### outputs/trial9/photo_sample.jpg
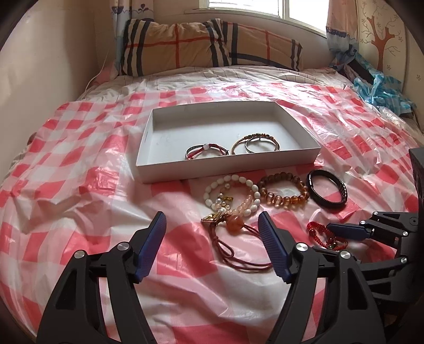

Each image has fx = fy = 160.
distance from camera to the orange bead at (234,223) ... 0.158 m
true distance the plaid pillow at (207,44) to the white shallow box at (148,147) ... 0.807 m
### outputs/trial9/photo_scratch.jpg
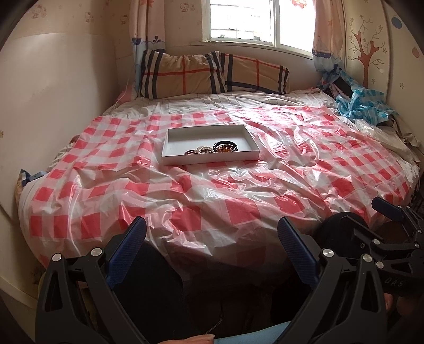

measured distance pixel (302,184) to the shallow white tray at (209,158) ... 0.262 m
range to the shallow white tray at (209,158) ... 0.466 m
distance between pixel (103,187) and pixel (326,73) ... 1.906 m
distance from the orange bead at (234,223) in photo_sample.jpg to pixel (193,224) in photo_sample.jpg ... 0.042 m
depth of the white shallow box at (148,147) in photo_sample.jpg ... 0.271 m
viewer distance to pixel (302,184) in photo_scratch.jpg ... 0.354 m
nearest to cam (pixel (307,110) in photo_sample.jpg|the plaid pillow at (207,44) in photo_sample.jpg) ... pixel (307,110) in photo_sample.jpg
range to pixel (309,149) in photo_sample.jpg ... 0.225 m
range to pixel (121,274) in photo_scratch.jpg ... 0.070 m
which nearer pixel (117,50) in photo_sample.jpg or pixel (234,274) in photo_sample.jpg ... pixel (234,274) in photo_sample.jpg
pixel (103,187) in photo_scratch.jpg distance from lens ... 0.348 m
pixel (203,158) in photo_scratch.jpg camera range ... 0.466 m
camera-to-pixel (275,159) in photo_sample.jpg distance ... 0.225 m
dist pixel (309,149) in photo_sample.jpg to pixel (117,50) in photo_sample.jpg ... 1.033 m
